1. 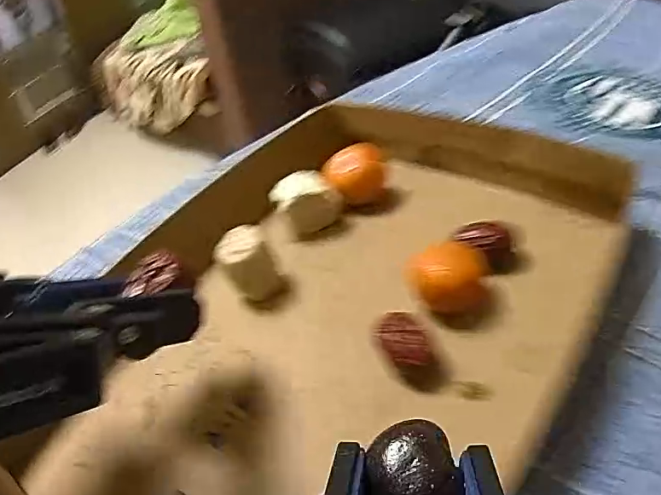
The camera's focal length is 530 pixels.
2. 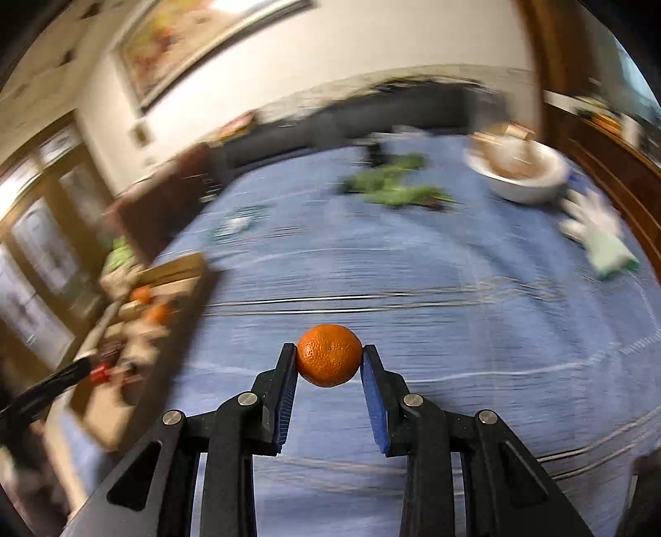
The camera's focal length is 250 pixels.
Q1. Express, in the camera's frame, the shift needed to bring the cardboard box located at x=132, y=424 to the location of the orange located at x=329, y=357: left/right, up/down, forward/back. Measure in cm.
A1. 19.6 cm to the right, 10.8 cm up, 6.1 cm back.

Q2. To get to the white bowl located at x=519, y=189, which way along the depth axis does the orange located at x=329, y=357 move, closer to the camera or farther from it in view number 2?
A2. Farther.

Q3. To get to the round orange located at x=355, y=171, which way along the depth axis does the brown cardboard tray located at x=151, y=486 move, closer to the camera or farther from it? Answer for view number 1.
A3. Farther.

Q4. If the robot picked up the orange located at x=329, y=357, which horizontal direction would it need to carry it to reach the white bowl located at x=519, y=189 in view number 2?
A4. Right.

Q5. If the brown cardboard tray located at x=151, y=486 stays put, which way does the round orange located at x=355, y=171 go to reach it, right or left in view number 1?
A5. Left.

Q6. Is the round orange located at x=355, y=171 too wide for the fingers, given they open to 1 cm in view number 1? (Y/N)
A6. Y.

